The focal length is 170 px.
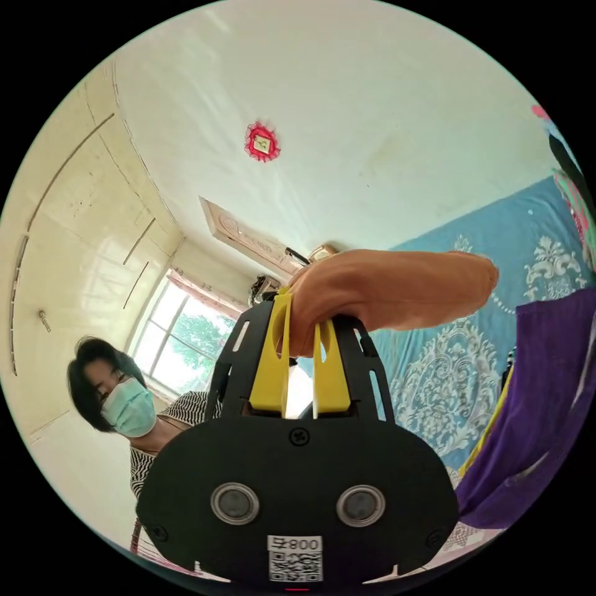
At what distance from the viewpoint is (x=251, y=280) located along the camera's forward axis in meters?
4.644

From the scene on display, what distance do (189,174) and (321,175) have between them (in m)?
1.778

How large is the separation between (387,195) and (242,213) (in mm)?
1765

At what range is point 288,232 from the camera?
200.2cm

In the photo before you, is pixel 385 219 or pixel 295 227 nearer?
pixel 385 219

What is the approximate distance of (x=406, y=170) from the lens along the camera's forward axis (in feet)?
2.369

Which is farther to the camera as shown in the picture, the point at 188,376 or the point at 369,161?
the point at 188,376

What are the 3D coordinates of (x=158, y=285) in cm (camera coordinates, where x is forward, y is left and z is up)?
(387.5, 399.6, 50.2)

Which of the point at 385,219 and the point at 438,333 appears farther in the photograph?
the point at 385,219

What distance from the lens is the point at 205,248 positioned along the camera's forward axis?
423.8 centimetres

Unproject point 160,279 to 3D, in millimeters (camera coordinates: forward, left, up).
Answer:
(3902, 3931, 676)

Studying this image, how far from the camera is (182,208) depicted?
261.5 centimetres

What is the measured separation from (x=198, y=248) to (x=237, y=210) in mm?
3072

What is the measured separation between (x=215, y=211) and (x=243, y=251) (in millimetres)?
1060

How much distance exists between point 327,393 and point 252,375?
0.032 metres

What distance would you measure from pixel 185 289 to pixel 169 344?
5.683 feet

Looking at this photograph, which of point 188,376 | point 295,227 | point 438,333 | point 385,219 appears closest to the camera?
point 438,333

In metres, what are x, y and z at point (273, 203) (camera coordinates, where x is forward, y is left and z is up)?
(1.619, 0.285, 1.026)

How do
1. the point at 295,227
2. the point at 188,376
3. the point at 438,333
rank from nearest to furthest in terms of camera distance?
the point at 438,333 → the point at 295,227 → the point at 188,376

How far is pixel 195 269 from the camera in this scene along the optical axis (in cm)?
419.8

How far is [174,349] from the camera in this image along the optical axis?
165.04 inches

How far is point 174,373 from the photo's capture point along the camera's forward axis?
414.0cm

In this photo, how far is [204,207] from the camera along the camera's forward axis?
2.327m
